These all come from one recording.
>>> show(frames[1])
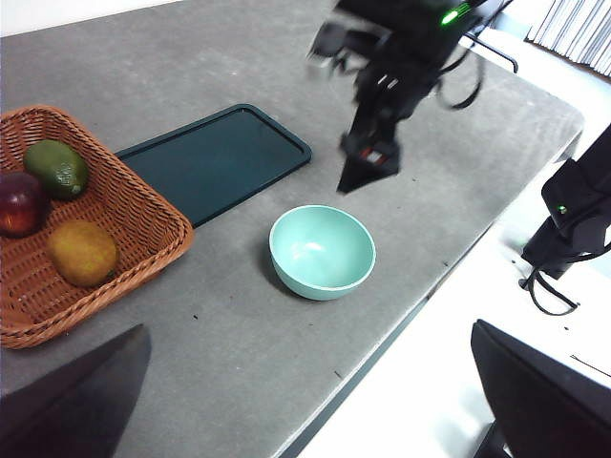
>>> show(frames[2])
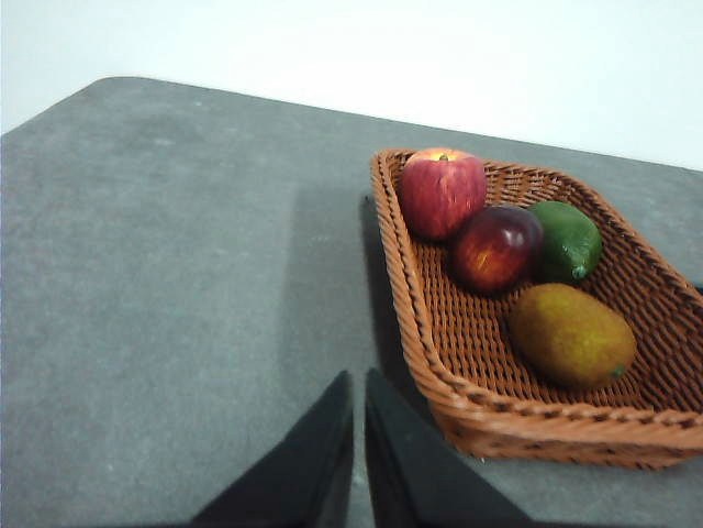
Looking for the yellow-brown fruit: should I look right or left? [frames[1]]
left
